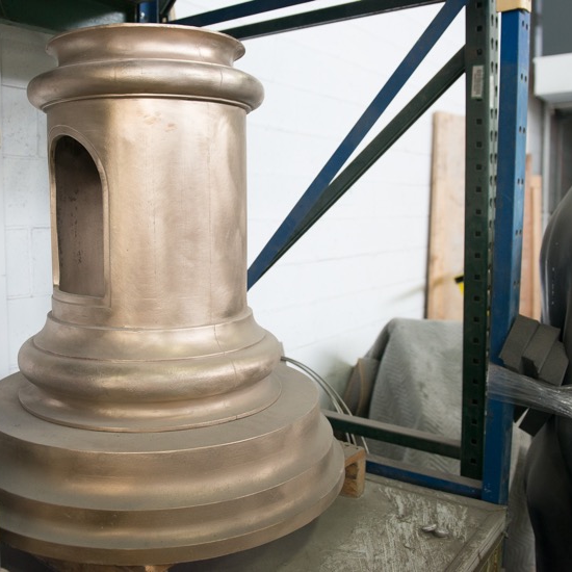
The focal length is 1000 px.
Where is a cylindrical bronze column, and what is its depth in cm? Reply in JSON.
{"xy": [151, 323], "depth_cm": 171.0}
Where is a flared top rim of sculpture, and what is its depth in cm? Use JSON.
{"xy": [145, 66], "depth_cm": 165.1}
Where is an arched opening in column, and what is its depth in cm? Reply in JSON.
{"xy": [78, 219], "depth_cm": 194.7}
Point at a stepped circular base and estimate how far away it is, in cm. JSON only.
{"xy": [153, 478], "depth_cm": 159.8}
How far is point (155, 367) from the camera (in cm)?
168.2
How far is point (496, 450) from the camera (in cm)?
195.9
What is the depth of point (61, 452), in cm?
161.8
